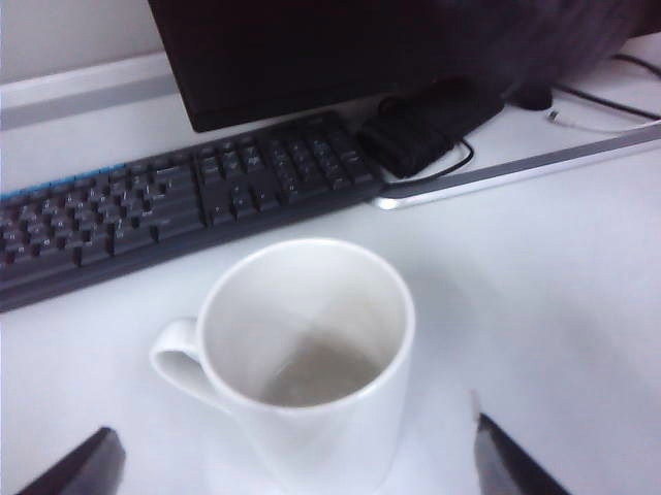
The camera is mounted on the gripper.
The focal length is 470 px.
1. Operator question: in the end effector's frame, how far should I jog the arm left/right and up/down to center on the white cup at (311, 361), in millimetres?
left: 8 millimetres, then down: 111 millimetres
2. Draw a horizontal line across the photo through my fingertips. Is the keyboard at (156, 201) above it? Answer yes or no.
yes
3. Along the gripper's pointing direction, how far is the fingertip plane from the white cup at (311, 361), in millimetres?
143 millimetres
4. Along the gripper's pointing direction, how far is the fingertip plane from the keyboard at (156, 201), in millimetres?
301 millimetres
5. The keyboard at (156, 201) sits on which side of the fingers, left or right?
left
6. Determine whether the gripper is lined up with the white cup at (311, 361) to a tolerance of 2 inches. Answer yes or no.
no
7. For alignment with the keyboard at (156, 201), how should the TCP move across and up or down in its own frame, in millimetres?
left: 148 millimetres, then down: 78 millimetres
